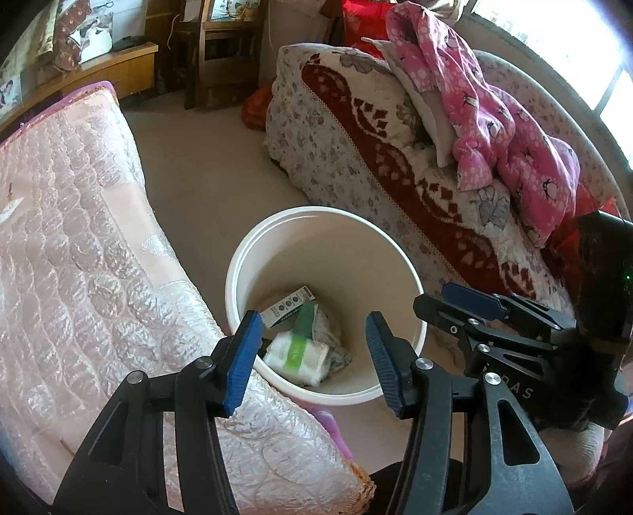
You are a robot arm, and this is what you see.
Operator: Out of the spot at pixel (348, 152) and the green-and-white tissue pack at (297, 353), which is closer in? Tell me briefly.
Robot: Should be the green-and-white tissue pack at (297, 353).
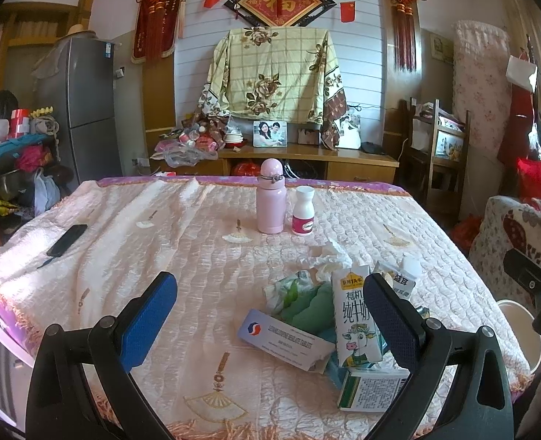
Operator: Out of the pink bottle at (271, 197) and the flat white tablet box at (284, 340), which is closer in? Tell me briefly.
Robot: Should be the flat white tablet box.
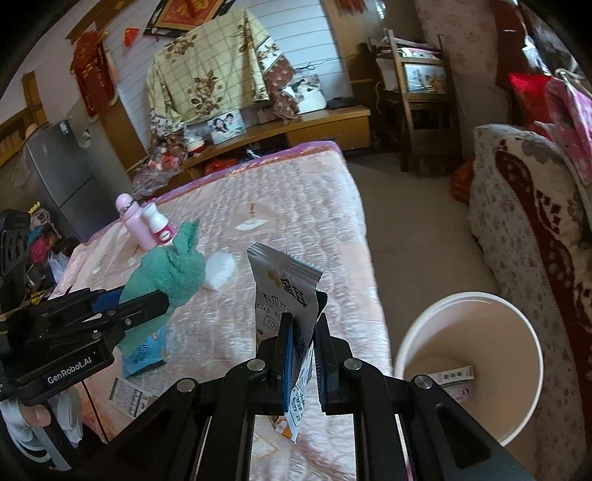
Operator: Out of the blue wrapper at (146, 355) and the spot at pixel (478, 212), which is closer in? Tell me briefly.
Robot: Should be the blue wrapper at (146, 355).
